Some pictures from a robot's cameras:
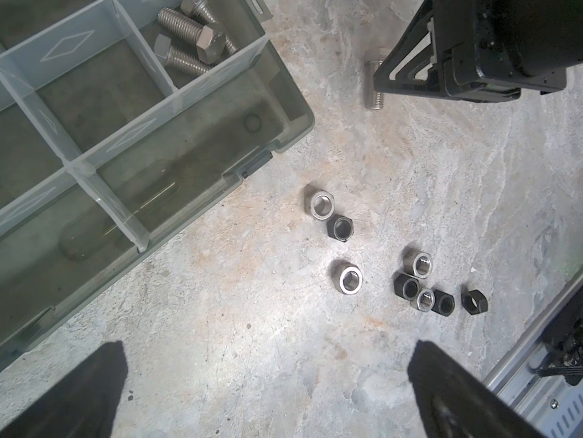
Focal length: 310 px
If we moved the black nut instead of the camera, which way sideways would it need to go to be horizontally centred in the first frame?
left
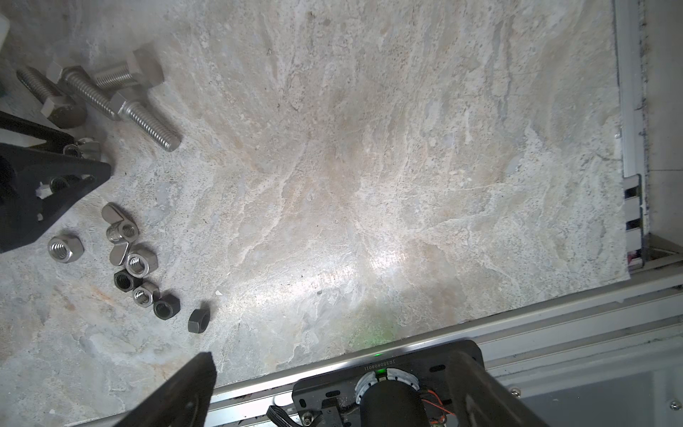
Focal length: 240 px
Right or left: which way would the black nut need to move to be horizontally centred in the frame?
right
